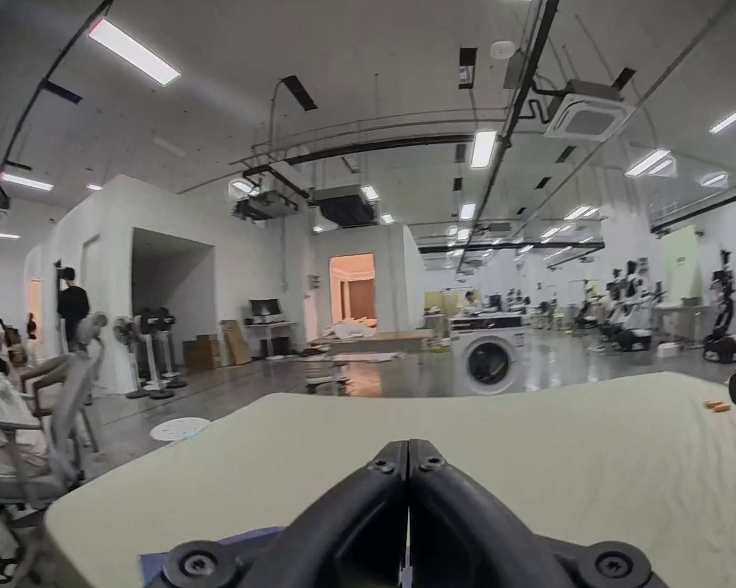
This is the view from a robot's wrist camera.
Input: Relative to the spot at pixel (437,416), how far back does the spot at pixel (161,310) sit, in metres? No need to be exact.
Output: 2.8
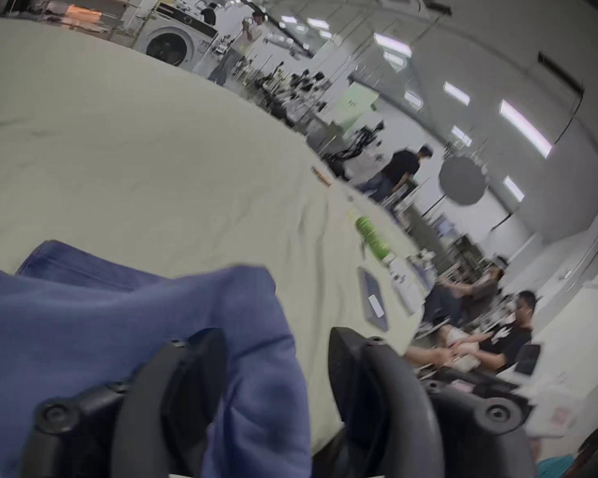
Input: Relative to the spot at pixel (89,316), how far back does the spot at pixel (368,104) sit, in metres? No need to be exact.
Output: 4.6
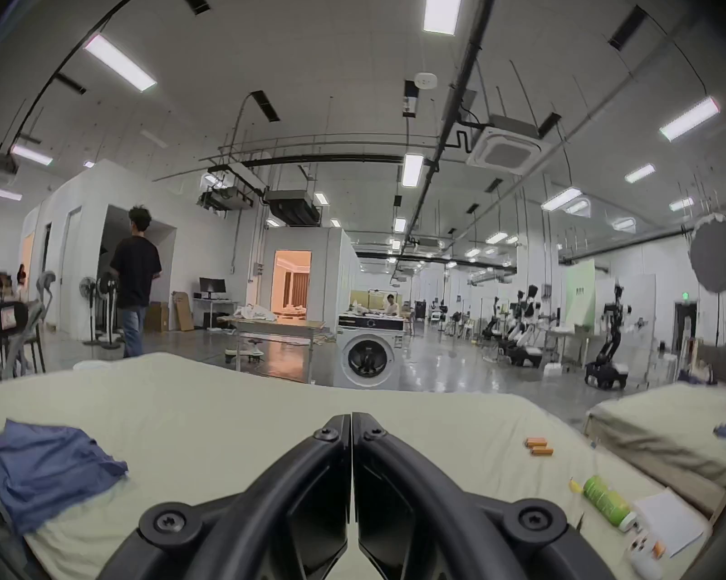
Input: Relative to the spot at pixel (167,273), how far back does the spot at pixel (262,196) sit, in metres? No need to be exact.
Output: 1.6
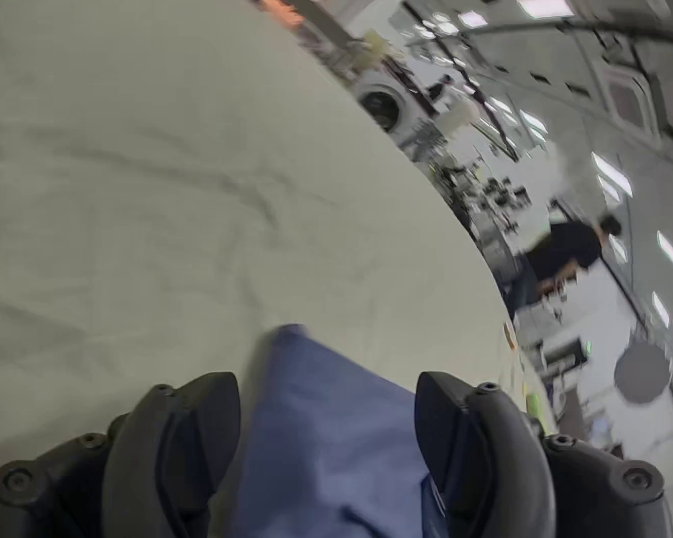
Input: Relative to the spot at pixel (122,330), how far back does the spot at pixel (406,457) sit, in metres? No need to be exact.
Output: 0.1
